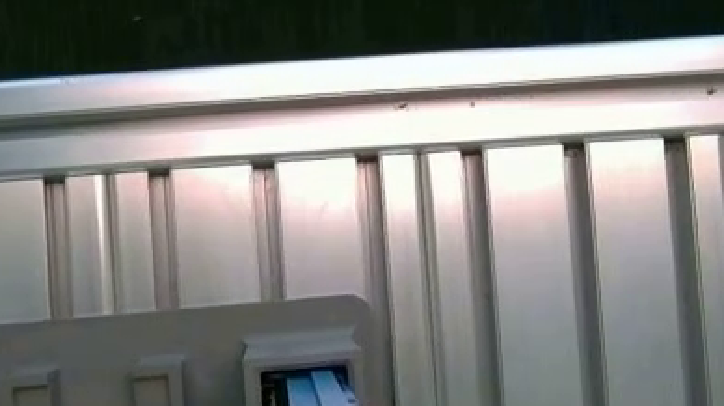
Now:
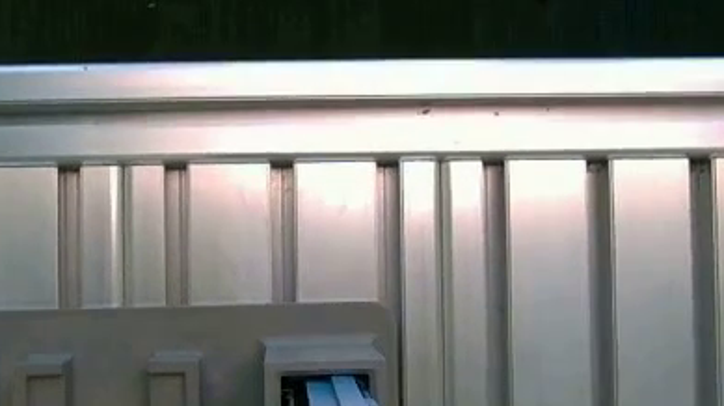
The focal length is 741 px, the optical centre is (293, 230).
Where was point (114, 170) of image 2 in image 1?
[98, 179]
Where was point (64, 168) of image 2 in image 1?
[49, 180]
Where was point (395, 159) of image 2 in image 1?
[374, 153]
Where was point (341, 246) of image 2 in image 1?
[326, 243]
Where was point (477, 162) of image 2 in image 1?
[455, 153]
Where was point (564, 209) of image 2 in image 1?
[544, 194]
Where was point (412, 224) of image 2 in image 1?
[394, 217]
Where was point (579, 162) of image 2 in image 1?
[556, 148]
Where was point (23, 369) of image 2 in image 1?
[9, 382]
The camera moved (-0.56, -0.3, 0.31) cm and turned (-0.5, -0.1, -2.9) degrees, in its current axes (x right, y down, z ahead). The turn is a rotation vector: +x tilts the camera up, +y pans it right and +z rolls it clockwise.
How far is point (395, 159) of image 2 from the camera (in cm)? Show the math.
In image 1: (374, 153)
Lens distortion: small
Without the rotation = (374, 153) rotated by (0.5, 0.1, 2.9) degrees = (379, 151)
Disparity in x = 379 − 395 = -16 px
Pixels from centre = 379 − 293 = 86 px
Depth = (focal length × move right − pixels from centre × move ahead) ÷ disparity = (741 × (-0.56) − 86 × 0.31) ÷ (-16) = (-414.96 − 26.66) ÷ (-16) = -441.62 ÷ (-16) = 27.6 cm
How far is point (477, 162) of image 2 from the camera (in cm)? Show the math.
In image 1: (455, 153)
Lens distortion: small
Without the rotation = (455, 153) rotated by (0.5, 0.1, 2.9) degrees = (460, 155)
Disparity in x = 460 − 477 = -17 px
Pixels from centre = 460 − 293 = 167 px
Depth = (focal length × move right − pixels from centre × move ahead) ÷ disparity = (741 × (-0.56) − 167 × 0.31) ÷ (-17) = (-414.96 − 51.77) ÷ (-17) = -466.73 ÷ (-17) = 27.5 cm
